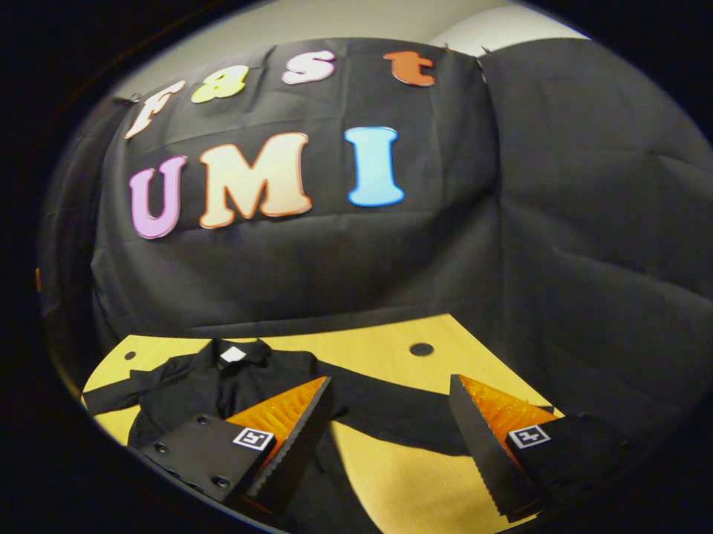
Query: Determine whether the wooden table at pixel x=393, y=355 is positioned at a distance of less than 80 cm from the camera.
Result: Yes.
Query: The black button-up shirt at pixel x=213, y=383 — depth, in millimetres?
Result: Approximately 324 mm.
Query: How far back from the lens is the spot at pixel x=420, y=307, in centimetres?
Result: Approximately 87.5 cm.
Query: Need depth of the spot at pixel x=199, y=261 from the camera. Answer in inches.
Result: Approximately 29.4 in.
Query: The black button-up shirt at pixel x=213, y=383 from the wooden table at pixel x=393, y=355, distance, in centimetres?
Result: Approximately 34.2 cm.
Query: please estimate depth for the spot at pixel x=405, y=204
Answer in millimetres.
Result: Approximately 777 mm.
